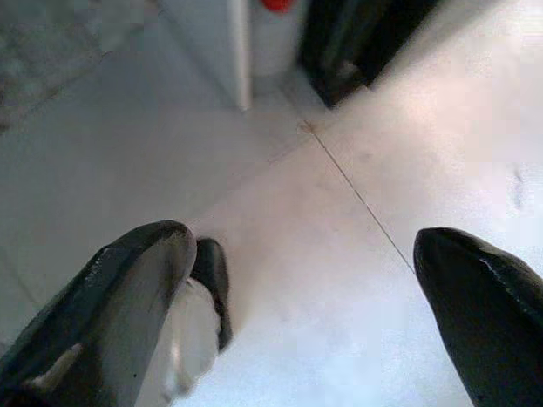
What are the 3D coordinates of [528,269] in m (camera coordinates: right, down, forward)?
(0.053, 0.014, 0.072)

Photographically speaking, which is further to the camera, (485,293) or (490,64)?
(490,64)

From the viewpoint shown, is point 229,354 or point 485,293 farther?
point 229,354

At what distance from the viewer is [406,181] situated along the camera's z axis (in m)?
0.62

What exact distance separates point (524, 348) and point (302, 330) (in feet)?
1.88

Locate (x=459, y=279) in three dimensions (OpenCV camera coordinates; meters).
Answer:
(0.043, 0.018, 0.082)

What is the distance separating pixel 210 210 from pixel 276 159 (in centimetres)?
14.9

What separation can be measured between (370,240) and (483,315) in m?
0.56

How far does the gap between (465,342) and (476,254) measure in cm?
2.0

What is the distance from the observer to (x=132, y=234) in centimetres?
8.4

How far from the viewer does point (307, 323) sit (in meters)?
0.60

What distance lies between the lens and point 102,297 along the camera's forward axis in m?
0.06

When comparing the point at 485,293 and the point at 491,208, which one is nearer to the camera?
the point at 485,293

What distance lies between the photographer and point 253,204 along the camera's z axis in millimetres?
622

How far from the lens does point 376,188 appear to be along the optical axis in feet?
2.04

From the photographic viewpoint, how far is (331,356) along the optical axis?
1.971ft

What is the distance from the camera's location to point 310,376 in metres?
0.60

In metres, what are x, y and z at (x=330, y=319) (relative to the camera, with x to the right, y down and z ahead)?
(0.101, 0.198, 0.604)

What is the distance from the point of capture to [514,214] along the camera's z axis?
24.61 inches

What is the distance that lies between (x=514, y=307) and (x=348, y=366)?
60.0 centimetres

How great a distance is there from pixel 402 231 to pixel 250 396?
1.252 ft
